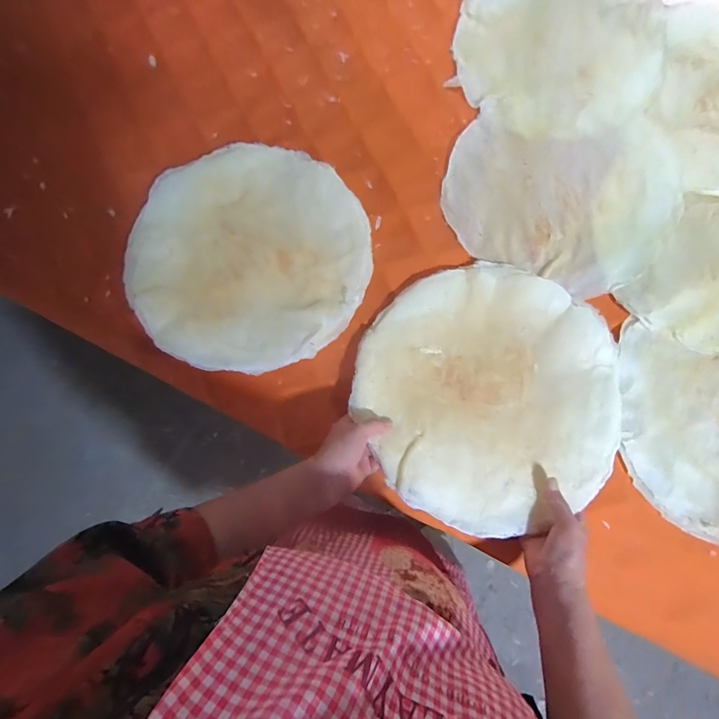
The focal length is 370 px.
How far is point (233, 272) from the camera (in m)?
0.571
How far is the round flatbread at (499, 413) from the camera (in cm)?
52.6
